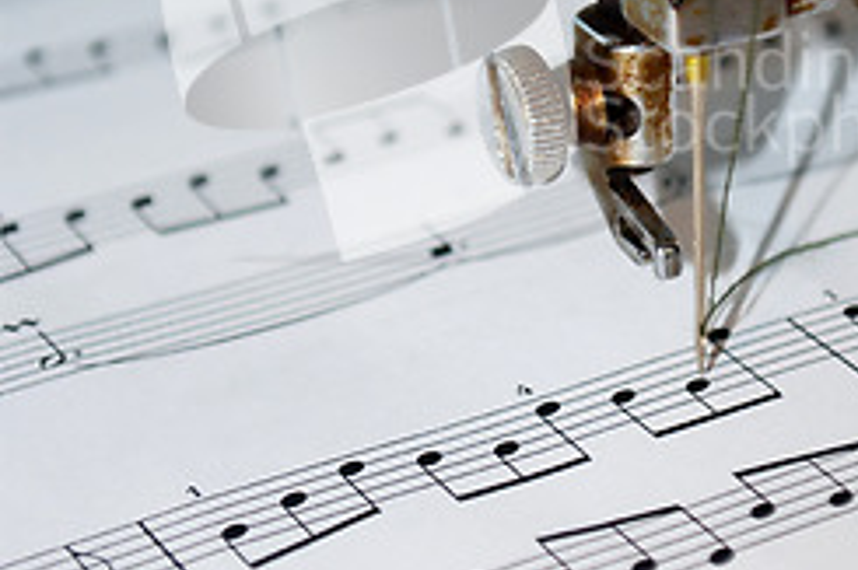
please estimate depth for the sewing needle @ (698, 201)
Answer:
Approx. 13.2in.
